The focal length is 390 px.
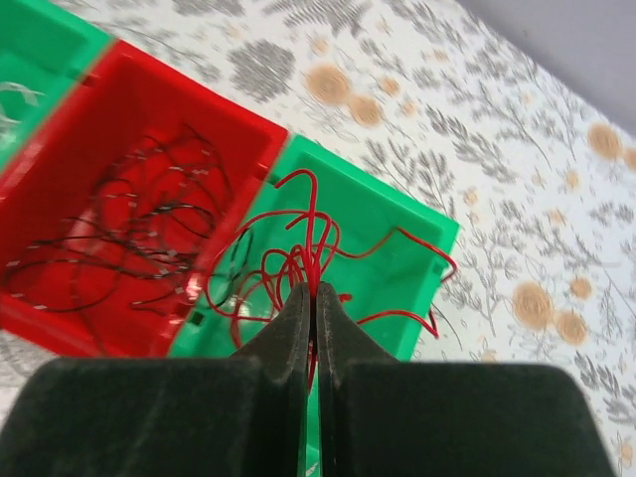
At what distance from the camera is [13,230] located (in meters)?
0.21

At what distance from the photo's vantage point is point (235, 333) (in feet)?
0.90

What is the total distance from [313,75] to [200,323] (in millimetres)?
246

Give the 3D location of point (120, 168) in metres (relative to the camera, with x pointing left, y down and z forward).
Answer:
(0.144, -0.054, 0.282)

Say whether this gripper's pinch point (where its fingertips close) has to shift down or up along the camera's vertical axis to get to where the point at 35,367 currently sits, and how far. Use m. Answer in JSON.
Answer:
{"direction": "down", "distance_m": 0.061}

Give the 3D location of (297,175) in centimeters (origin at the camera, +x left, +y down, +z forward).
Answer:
(1.3, -4.1, 24.0)

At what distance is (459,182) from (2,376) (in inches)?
14.57

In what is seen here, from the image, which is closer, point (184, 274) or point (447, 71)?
point (184, 274)

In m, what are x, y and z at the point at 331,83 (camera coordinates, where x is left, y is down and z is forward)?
(-0.012, -0.142, 0.348)

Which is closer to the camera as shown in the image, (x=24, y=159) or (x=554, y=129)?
(x=24, y=159)

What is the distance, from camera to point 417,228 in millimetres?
247

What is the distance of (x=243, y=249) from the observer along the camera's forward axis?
21.8 centimetres

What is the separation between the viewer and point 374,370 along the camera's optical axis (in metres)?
0.03

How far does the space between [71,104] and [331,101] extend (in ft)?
0.66

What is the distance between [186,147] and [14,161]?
10.8 centimetres

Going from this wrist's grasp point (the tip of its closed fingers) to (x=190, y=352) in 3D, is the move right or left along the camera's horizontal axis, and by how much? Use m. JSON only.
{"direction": "left", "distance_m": 0.064}

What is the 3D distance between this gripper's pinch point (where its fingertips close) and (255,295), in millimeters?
143

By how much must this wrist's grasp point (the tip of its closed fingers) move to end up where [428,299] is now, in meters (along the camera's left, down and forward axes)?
(-0.067, 0.015, 0.082)

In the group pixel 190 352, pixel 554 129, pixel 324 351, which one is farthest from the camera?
pixel 554 129

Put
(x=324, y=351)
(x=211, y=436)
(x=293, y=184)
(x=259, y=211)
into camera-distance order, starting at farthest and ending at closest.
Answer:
(x=293, y=184) → (x=259, y=211) → (x=324, y=351) → (x=211, y=436)

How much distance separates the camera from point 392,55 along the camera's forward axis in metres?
0.37

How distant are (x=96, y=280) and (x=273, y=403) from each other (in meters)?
0.26

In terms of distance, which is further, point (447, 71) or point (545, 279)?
point (447, 71)

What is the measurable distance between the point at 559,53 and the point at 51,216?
0.47 meters

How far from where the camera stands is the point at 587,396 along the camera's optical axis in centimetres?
32.2

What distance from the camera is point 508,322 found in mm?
324

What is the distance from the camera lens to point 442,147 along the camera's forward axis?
13.95 inches
